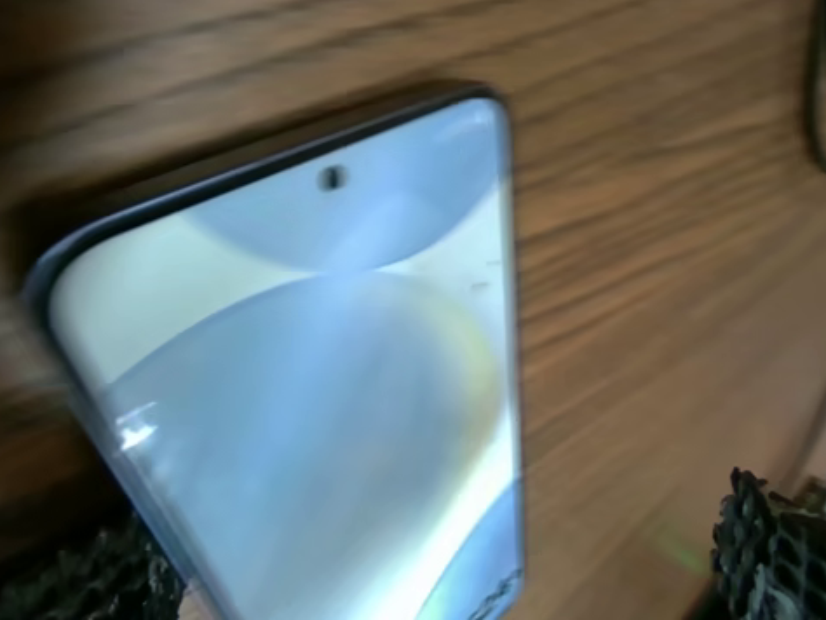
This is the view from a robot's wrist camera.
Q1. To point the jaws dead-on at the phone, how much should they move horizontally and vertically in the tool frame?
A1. 26 mm left; 35 mm up

